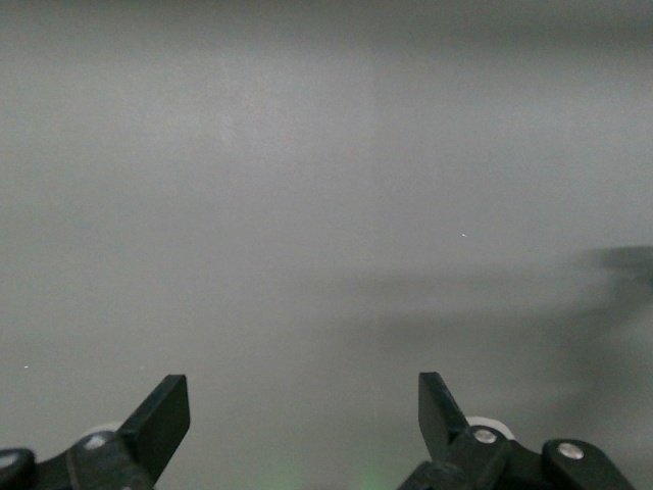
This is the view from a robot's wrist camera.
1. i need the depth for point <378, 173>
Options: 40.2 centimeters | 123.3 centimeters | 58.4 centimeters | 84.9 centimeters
58.4 centimeters
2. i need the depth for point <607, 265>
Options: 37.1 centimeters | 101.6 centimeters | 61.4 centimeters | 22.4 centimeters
61.4 centimeters
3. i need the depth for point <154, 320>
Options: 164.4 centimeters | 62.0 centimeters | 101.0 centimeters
62.0 centimeters
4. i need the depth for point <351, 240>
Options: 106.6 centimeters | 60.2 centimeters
60.2 centimeters
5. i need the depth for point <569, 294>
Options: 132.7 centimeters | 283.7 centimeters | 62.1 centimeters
62.1 centimeters
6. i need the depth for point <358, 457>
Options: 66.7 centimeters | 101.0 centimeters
66.7 centimeters
